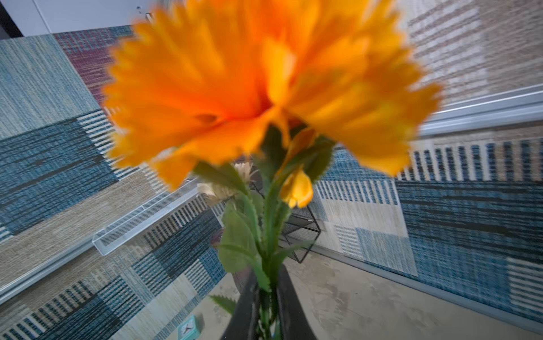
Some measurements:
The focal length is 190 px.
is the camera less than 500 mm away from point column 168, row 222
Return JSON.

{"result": false}

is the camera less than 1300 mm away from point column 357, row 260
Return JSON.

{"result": true}

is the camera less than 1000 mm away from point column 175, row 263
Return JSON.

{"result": true}

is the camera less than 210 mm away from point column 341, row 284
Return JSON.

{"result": false}

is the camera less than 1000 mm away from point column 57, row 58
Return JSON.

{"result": true}

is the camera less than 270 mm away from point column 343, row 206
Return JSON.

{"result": false}

